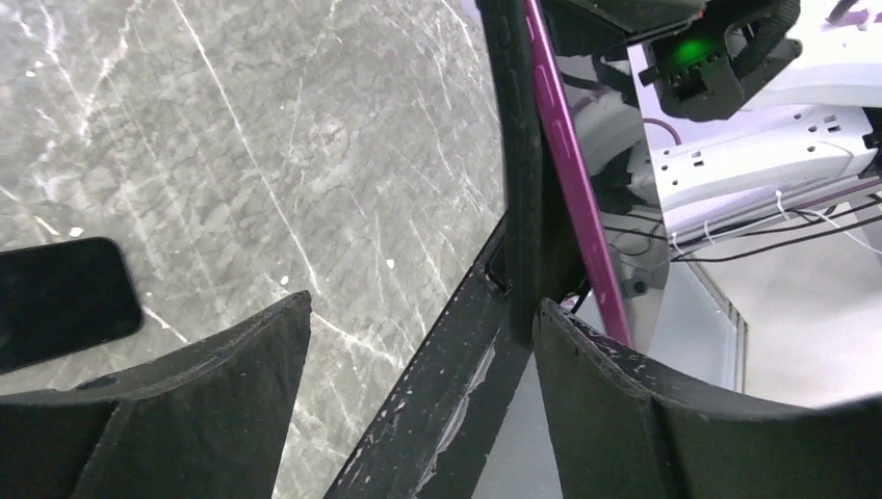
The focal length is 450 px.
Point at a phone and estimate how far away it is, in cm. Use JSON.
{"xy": [69, 296], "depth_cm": 27.9}
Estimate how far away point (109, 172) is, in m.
0.32
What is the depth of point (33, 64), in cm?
31.7
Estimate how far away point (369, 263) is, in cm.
42.8
